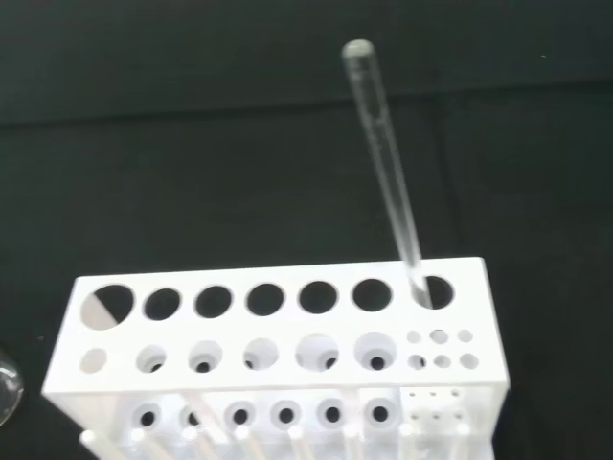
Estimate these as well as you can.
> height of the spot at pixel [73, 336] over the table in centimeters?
8.6
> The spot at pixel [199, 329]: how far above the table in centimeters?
8.7
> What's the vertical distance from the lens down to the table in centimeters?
34.9
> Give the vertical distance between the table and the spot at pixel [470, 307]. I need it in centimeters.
8.8
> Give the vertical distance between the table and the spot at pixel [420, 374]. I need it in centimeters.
8.9
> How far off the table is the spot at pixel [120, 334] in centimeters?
8.6
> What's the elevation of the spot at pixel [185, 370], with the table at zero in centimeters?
8.7
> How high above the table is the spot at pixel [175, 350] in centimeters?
8.7
